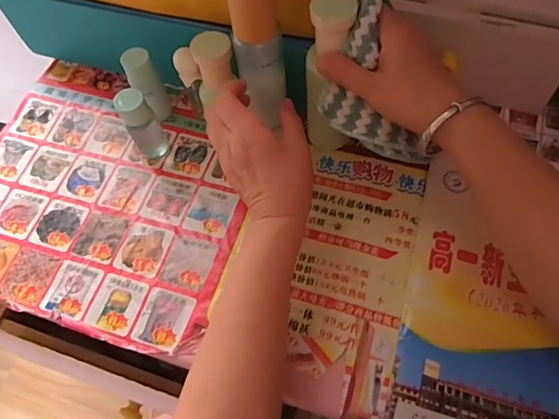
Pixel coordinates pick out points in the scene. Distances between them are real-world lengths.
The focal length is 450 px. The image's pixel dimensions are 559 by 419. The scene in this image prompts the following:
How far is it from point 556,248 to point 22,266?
17.31 inches

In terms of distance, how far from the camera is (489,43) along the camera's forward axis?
1.372ft

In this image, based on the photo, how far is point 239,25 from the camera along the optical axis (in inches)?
13.55

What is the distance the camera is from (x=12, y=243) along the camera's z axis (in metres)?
0.432

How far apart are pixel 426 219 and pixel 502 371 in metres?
0.141

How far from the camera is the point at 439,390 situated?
333 millimetres

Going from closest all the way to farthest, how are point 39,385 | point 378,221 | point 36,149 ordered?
point 378,221 < point 36,149 < point 39,385

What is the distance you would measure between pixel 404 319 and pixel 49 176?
0.374 meters

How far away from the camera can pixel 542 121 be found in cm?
45.6

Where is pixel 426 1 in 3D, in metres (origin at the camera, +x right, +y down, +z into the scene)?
(0.143, -0.201, 0.434)

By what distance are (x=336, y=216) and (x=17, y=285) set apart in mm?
296

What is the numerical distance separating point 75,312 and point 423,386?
29.9 cm

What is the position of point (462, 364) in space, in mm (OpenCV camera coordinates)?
(145, 123, 344)

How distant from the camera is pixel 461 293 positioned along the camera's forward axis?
0.368 meters

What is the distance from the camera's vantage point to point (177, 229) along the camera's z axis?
42.5 centimetres

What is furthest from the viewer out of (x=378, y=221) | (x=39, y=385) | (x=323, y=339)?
(x=39, y=385)

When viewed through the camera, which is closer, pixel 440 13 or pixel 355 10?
pixel 355 10

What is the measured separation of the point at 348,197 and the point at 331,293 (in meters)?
0.098

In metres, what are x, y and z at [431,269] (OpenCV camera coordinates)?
(0.132, 0.053, 0.381)

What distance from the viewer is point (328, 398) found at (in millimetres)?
341

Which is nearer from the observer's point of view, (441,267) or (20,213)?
(441,267)

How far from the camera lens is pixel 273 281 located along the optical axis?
1.061ft

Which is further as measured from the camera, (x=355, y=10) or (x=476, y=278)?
(x=476, y=278)
